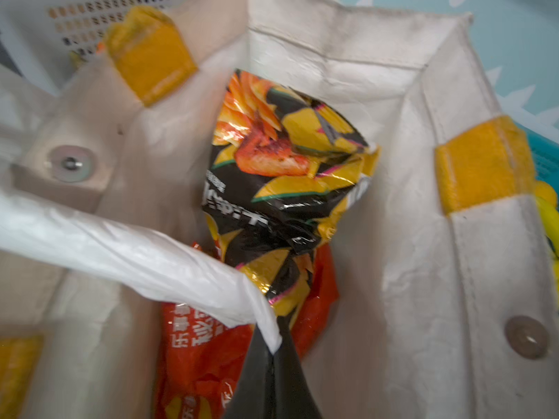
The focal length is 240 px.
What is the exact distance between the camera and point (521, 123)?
43.0cm

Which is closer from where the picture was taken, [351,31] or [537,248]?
[537,248]

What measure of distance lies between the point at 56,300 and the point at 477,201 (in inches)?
7.12

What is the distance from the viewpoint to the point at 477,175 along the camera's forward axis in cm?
11.6

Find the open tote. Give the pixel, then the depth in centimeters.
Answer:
(415,163), 14.5 centimeters

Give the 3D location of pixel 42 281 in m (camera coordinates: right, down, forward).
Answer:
(-0.083, 0.023, 0.081)

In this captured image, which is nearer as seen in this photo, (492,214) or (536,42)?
(492,214)

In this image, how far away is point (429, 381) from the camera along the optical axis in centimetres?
10.8

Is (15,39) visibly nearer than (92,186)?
No

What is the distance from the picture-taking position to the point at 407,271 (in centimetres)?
13.3

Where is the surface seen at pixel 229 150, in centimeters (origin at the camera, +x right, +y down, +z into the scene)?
(-3.6, -4.0, 16.6)

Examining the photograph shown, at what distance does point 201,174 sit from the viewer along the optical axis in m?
0.18

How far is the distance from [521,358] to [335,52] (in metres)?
0.17

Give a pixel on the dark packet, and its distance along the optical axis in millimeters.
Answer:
[288, 163], 151 millimeters

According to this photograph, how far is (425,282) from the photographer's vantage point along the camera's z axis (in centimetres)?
12.4

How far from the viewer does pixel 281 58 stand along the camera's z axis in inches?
6.58

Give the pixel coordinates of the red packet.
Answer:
[204,362]

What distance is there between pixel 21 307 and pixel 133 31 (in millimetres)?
119

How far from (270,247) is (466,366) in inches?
4.40

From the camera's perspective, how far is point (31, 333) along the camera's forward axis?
0.08 m
